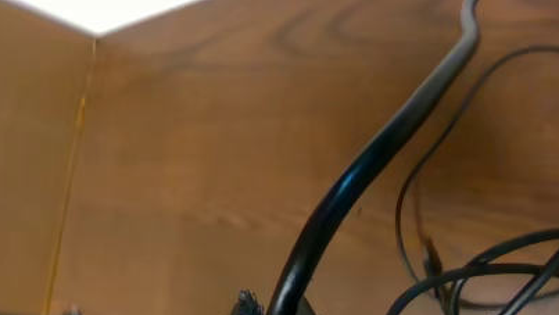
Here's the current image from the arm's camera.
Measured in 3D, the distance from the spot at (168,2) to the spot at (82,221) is 0.43 meters.
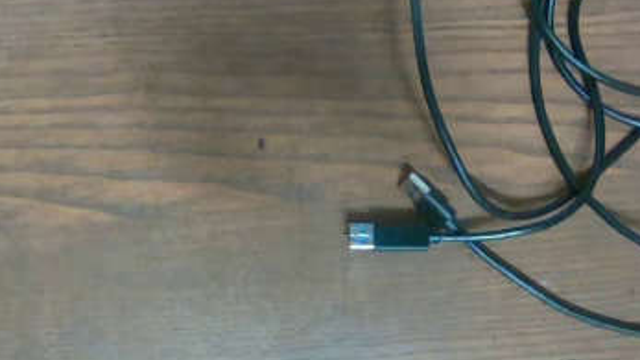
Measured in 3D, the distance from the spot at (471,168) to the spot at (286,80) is 0.11 meters.
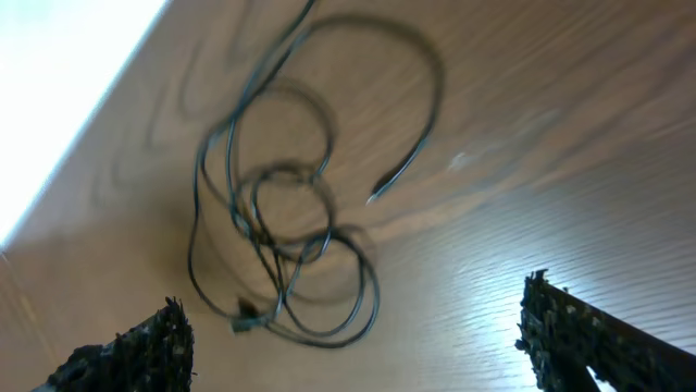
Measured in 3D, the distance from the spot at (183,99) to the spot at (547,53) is 0.38 meters.
